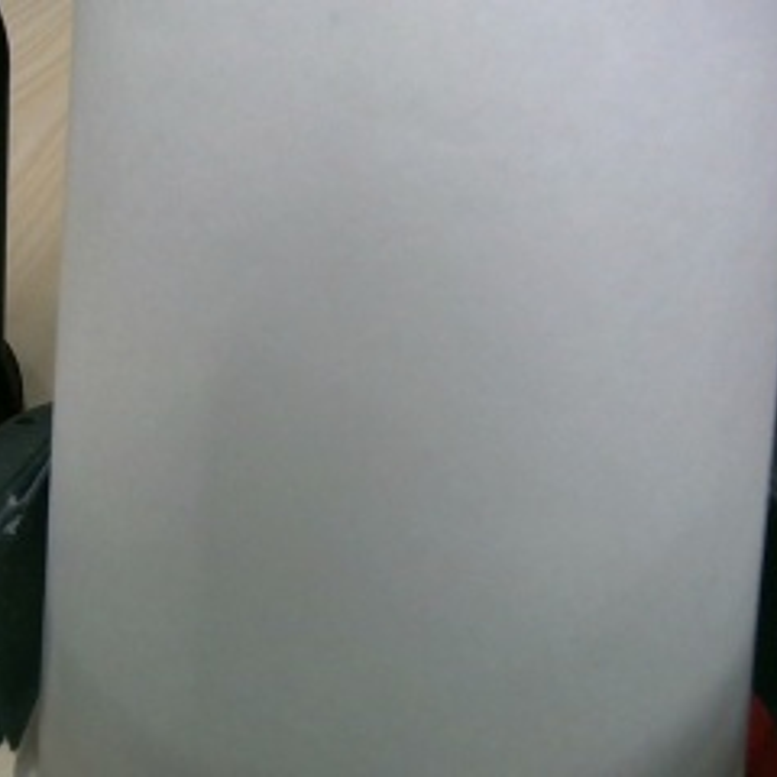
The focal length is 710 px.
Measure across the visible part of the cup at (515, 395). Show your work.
Real size ≈ 6.6 cm
Opposite edges: (60, 361), (774, 415)
Size in the image = √((774 − 60)² + (415 − 361)²) = 716 px
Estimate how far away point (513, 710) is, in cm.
5.6
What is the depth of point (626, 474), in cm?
5.6
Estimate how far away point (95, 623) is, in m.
0.065
